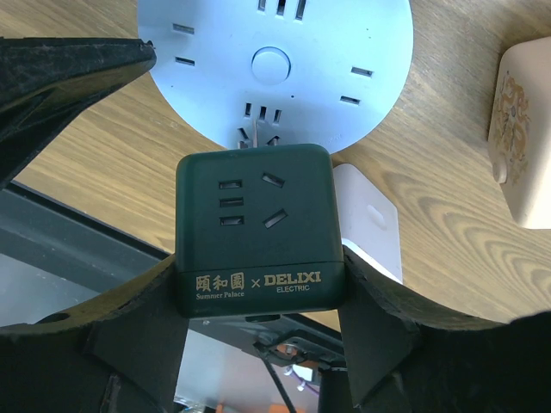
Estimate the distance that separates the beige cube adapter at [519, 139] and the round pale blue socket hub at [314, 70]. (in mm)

about 79 mm

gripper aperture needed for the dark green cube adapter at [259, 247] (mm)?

about 54 mm

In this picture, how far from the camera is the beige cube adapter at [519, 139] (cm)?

about 12.2 cm

